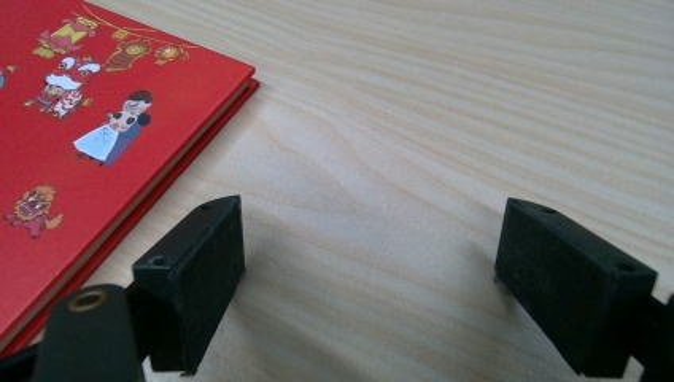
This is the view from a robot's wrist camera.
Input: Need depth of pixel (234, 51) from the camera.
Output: ~0.150 meters
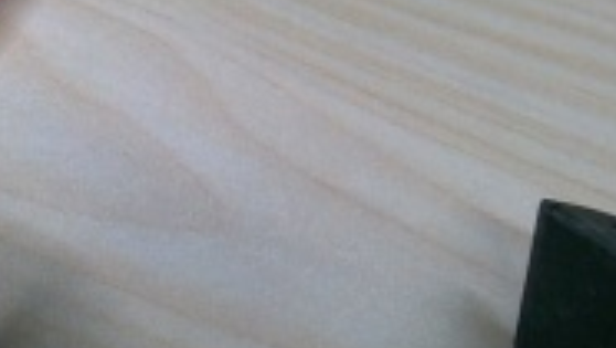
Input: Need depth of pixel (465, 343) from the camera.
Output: ~0.108 meters
